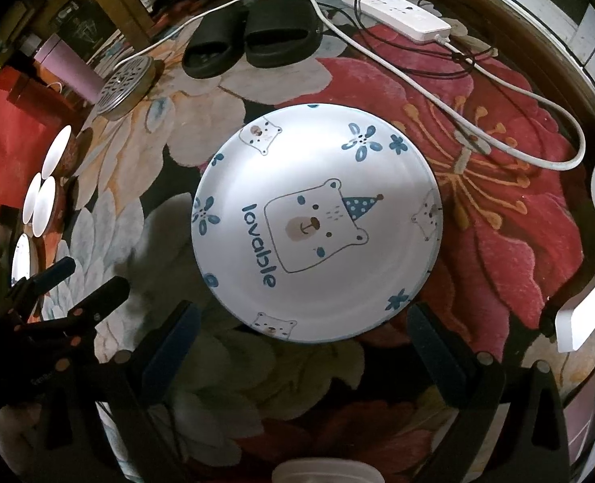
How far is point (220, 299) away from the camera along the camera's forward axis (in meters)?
0.166

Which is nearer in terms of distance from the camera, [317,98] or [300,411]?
[300,411]

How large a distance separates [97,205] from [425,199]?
0.402 metres

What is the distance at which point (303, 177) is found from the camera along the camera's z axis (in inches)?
8.11

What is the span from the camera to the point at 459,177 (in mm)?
198

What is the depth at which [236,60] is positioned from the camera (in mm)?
276

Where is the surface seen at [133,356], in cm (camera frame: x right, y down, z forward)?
(-5.7, 4.0, 6.5)

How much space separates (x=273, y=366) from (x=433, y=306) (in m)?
0.147

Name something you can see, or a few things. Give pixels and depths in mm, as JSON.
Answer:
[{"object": "rug", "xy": [505, 231], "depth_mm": 179}, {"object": "bear plate", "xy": [318, 222], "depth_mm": 197}]

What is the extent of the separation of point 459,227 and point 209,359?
26.3 centimetres

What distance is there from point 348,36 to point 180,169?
29.6 cm

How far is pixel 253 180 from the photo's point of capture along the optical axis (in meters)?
0.210

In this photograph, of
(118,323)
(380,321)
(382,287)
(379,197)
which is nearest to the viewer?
(380,321)

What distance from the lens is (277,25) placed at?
0.230m

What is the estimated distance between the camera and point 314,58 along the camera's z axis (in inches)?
10.08

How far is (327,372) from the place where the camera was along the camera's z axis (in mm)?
185

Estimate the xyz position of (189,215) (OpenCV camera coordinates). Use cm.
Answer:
(-11.2, -2.7, 23.8)

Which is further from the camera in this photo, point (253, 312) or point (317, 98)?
point (317, 98)
